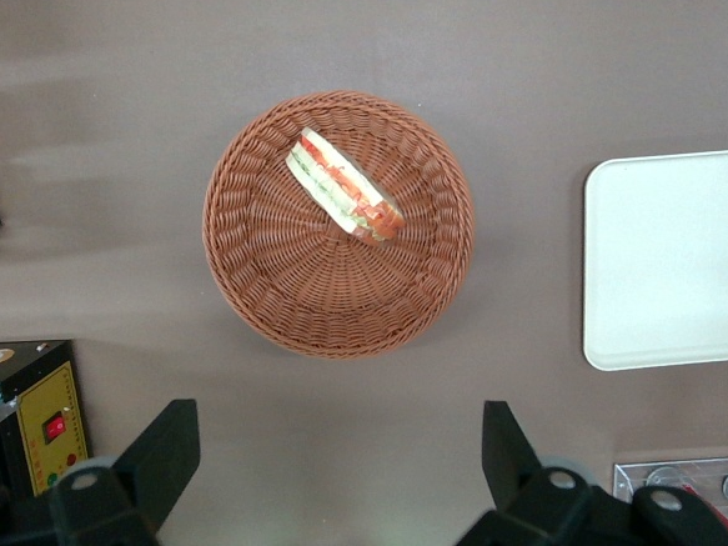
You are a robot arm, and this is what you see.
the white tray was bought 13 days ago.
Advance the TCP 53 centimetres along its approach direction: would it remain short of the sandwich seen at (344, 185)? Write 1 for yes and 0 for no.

0

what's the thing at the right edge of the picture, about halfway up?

it's a white rectangular tray with rounded corners.

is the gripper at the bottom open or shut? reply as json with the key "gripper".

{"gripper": "open"}

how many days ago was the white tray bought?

13 days ago

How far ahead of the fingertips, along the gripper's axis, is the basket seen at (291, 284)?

41.2 centimetres

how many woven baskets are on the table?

there is one woven basket.

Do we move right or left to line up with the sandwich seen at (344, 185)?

left

